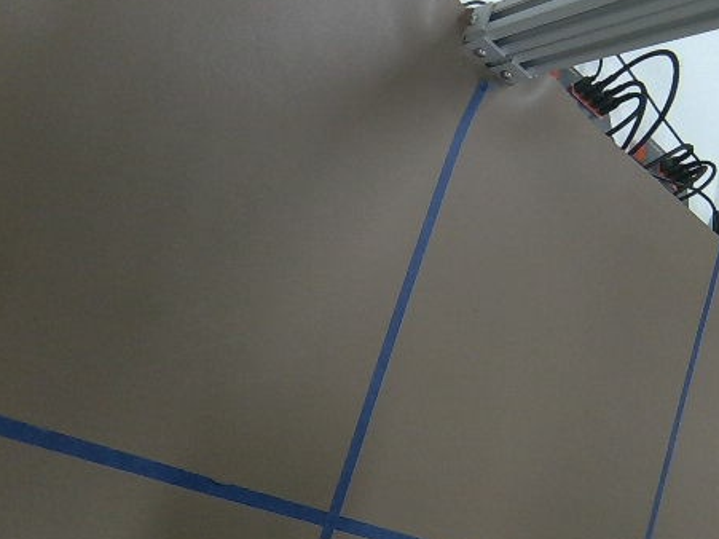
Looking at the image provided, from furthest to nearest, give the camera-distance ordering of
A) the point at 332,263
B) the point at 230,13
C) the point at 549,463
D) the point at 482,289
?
the point at 549,463, the point at 482,289, the point at 332,263, the point at 230,13

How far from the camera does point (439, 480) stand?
57.7 centimetres

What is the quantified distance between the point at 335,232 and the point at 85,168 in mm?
173

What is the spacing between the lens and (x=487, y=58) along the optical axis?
1.913 feet

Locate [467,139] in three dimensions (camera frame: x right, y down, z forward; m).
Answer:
(0.086, -0.103, 0.589)

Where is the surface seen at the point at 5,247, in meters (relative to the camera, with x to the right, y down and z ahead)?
(-0.188, -0.011, 0.390)

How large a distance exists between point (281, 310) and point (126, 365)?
10.8 cm

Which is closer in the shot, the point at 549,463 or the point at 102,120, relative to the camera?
the point at 102,120

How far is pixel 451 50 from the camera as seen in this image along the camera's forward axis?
57.6 centimetres

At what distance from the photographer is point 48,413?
0.40m

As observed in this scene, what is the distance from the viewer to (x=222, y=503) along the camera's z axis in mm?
467

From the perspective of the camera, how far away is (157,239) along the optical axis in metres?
0.44

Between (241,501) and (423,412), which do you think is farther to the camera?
(423,412)

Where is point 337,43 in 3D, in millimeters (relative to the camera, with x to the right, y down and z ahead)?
(-15, -156, 513)

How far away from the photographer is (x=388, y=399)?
545 millimetres

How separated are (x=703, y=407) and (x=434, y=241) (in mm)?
429

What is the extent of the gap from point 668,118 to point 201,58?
0.70 meters

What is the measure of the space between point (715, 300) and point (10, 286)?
2.344ft

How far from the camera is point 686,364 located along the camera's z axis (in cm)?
78.2

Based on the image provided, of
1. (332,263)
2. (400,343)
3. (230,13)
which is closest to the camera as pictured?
(230,13)

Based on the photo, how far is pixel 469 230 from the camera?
0.59 meters

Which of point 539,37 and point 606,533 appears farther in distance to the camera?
point 606,533

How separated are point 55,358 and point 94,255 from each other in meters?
0.06
